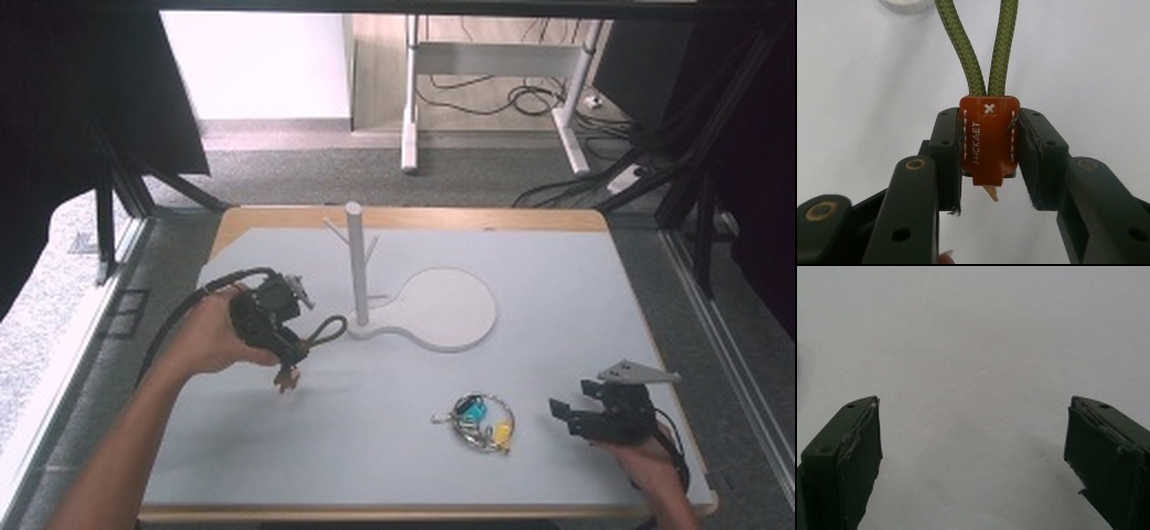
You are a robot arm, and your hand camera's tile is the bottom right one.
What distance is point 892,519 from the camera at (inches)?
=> About 4.3 inches
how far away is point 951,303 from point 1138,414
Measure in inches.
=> About 4.0 inches
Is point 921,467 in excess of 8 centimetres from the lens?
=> Yes
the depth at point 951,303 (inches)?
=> About 6.3 inches
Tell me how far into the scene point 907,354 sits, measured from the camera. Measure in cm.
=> About 14.6 centimetres
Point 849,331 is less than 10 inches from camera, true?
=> Yes
